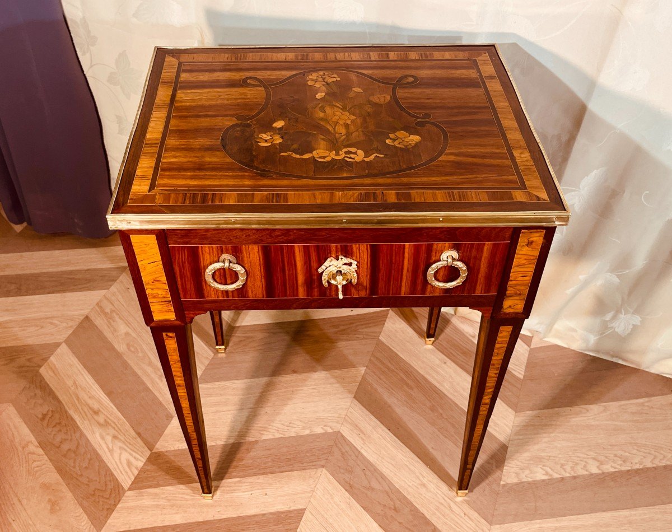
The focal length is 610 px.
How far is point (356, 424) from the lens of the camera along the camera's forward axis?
1.27 metres

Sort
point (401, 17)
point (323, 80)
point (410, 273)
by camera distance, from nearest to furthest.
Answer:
point (410, 273) < point (323, 80) < point (401, 17)

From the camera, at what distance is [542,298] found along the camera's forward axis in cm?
142

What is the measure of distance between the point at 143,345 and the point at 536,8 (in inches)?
42.7

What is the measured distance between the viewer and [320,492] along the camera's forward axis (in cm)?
116

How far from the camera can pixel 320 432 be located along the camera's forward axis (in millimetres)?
1258

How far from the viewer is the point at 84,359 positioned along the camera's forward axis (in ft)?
4.52

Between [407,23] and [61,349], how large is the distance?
104cm

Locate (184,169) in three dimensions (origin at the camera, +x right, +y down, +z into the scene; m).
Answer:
(-0.20, -0.13, 0.81)

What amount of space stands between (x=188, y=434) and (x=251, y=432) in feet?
0.82

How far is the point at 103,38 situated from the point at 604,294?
1.24 meters

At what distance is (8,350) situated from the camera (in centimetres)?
140

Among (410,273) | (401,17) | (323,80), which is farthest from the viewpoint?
(401,17)

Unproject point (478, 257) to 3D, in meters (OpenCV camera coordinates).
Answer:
(0.19, -0.01, 0.79)

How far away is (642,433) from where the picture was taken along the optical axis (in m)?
1.27

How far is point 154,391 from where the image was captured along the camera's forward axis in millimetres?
1321

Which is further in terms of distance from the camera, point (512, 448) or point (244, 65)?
point (512, 448)

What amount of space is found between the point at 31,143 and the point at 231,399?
2.61 ft

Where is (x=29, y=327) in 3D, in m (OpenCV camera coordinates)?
(-0.73, 0.15, 1.45)

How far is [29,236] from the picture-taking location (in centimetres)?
168

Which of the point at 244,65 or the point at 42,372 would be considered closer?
the point at 244,65

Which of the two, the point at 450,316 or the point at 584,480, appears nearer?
the point at 584,480

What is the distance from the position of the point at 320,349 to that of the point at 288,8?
74 cm
